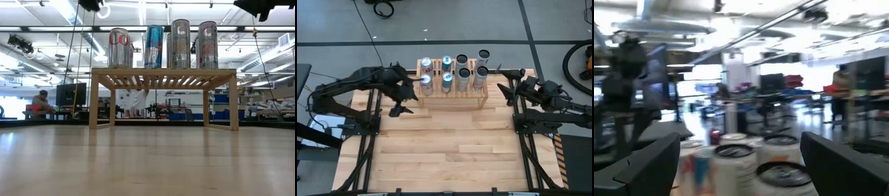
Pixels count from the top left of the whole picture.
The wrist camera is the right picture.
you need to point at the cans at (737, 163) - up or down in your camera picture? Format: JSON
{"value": "down"}
